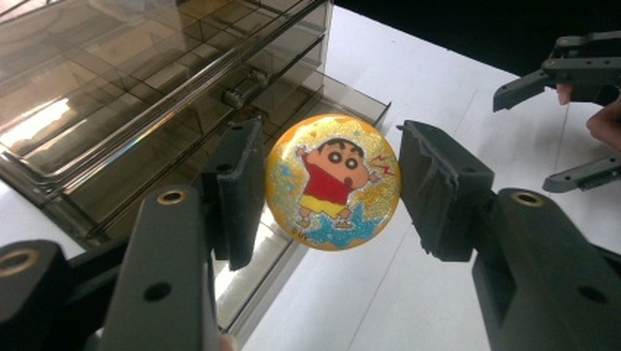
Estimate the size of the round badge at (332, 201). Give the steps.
Real span: about 4.1 cm
Edge pixels: (332, 114), (332, 249)
Span in the image = 249 - 114 = 135 px
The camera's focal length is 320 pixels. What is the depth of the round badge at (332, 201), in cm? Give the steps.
Distance from the camera = focal length * real span / span in the image = 320 * 4.1 / 135 = 9.7 cm
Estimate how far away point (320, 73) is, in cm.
29.2
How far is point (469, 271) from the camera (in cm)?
22.8
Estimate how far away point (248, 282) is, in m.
0.210
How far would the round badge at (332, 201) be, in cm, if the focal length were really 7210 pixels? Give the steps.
Distance from the camera = focal length * real span / span in the image = 7210 * 4.1 / 135 = 219.0 cm
